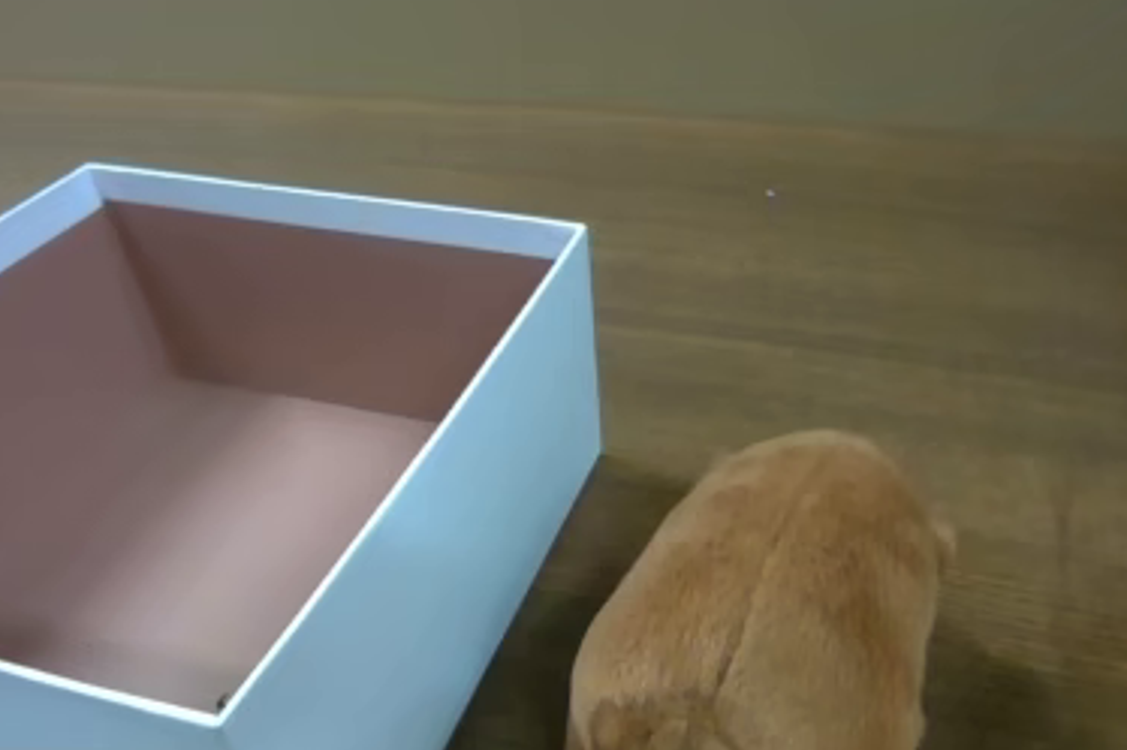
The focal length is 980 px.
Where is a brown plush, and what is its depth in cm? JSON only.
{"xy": [745, 715], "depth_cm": 19.6}
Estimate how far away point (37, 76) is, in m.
0.678
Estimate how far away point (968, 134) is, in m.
0.560
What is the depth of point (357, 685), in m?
0.213
